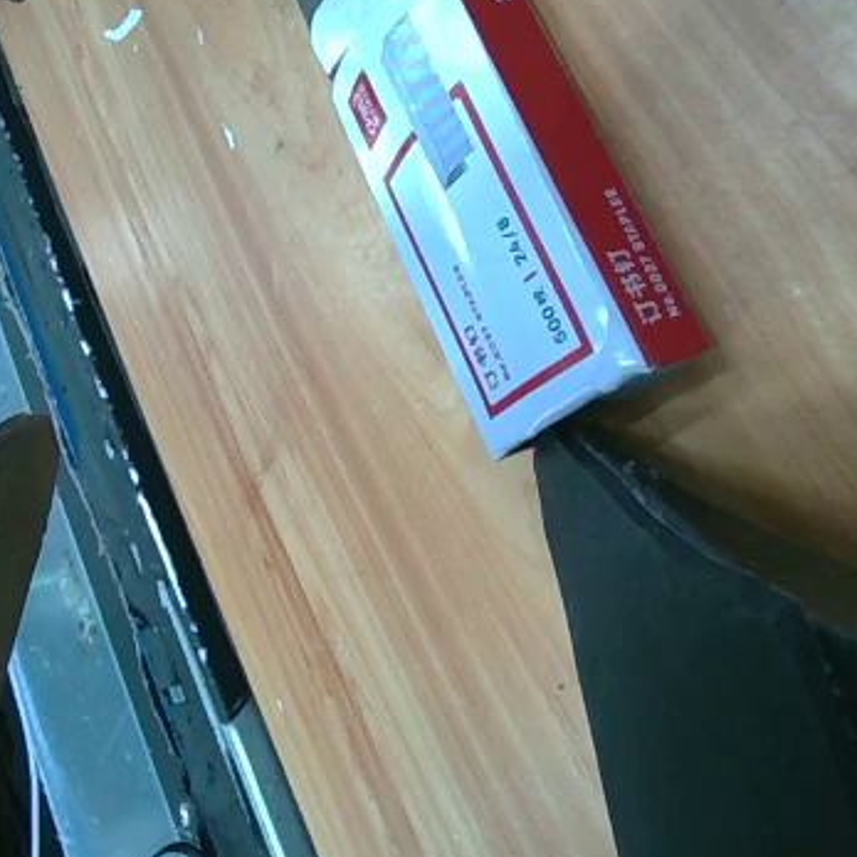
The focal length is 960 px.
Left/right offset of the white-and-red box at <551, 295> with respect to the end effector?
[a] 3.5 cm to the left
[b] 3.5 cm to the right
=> b
